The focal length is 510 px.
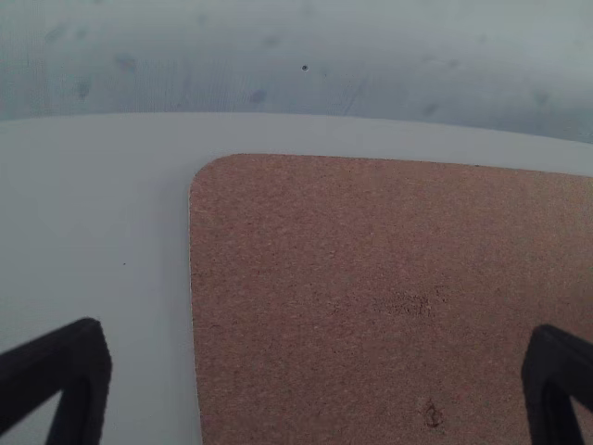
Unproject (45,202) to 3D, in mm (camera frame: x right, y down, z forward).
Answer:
(-173, -18, 280)

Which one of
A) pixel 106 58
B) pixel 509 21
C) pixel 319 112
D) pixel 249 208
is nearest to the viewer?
pixel 249 208

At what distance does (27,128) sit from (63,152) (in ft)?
0.152

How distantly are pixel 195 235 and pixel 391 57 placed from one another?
1.610ft

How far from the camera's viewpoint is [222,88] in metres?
0.674

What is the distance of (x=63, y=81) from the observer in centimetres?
59.3

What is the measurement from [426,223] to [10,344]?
273 mm

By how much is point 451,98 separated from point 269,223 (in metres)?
0.549

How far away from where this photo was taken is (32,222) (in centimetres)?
27.0

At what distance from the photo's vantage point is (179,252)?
0.283 meters

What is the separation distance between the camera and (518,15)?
2.070 ft

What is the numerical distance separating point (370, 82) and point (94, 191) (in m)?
0.505

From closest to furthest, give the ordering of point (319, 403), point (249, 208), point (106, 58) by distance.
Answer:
point (319, 403) → point (249, 208) → point (106, 58)

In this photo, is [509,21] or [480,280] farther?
[509,21]

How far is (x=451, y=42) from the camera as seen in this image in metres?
0.665

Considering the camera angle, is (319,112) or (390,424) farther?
(319,112)

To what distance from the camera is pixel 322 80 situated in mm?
694

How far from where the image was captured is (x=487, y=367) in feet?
0.917

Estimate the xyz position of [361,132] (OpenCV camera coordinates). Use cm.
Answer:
(3.2, -7.5, 38.3)

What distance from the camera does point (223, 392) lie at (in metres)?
0.238

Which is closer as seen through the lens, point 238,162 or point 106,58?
point 238,162

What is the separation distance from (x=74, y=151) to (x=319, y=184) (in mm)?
171

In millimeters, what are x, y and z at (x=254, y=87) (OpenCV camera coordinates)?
(-91, -200, 683)
